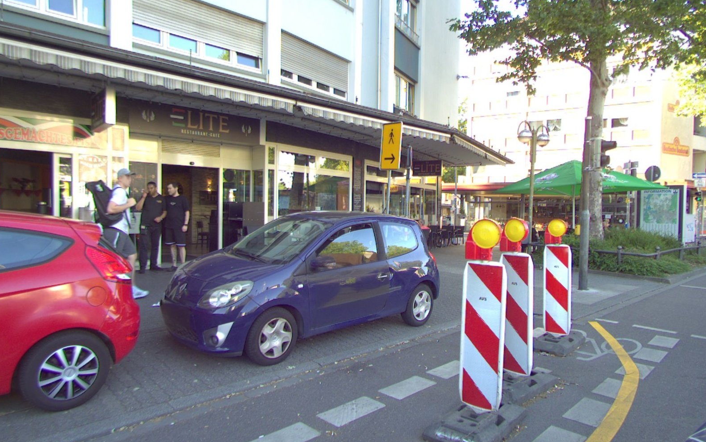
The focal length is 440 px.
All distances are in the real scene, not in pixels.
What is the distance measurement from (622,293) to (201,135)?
360 inches

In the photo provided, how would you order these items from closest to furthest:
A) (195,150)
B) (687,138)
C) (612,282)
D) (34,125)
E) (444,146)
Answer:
(34,125) → (612,282) → (195,150) → (444,146) → (687,138)

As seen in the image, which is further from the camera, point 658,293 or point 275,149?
point 275,149

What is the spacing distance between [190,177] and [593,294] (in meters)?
13.4

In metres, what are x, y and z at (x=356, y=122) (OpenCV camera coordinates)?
(0.08, -2.14, 9.98)

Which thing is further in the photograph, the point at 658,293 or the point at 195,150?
the point at 195,150

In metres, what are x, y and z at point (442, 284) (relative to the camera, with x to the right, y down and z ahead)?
(1.79, 1.22, 8.92)

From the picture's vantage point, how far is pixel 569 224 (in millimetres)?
16010

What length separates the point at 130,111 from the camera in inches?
348

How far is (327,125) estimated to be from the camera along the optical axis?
39.1 feet

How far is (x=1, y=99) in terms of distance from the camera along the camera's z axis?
292 inches

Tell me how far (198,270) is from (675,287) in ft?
30.7

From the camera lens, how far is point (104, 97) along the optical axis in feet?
24.0

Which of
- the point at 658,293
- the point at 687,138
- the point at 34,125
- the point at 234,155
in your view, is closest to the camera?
the point at 34,125

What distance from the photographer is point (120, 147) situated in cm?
870

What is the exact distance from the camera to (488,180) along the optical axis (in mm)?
32423

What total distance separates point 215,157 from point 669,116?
30914 mm

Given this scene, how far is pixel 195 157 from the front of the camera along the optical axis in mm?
10479

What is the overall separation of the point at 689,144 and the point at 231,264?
3623cm

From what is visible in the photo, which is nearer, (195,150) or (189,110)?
(189,110)

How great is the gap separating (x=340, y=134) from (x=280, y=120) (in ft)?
7.99

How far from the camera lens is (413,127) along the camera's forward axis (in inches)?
448

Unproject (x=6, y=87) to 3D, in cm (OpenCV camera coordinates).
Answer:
(-591, -218, 743)
